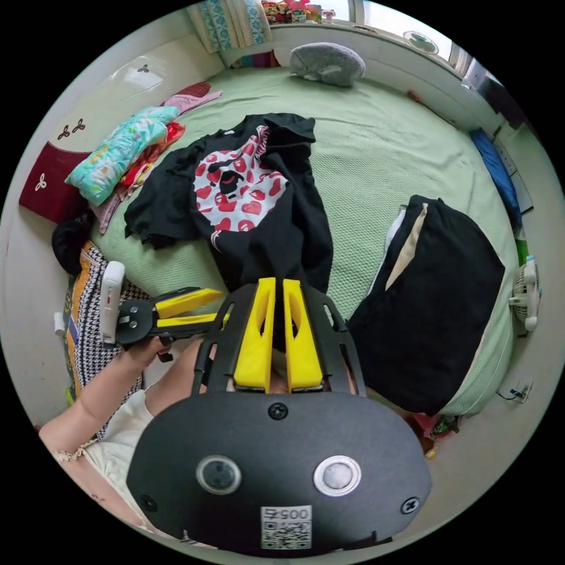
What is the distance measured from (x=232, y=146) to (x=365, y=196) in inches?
15.25

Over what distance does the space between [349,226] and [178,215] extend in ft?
1.368

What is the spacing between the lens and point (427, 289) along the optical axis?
0.153 m

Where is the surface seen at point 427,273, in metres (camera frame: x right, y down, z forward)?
(0.176, -0.015, 0.155)

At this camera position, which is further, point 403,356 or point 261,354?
point 403,356

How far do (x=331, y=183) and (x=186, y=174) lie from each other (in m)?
0.403

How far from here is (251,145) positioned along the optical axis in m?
0.298

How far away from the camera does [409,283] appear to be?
166mm

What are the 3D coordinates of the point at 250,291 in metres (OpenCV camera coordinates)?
(-0.022, 0.003, 0.104)

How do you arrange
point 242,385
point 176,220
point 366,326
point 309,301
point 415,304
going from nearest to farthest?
point 242,385 < point 309,301 < point 415,304 < point 366,326 < point 176,220

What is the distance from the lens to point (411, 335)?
0.158 metres

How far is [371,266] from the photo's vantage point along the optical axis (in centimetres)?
29.9

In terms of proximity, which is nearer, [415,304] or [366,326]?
[415,304]

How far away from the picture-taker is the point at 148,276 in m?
0.382

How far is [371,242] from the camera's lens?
0.306 metres

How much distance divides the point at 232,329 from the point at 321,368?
0.047 metres

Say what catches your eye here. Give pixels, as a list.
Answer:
- green bed (388,147)

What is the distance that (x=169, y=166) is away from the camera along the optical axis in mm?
376
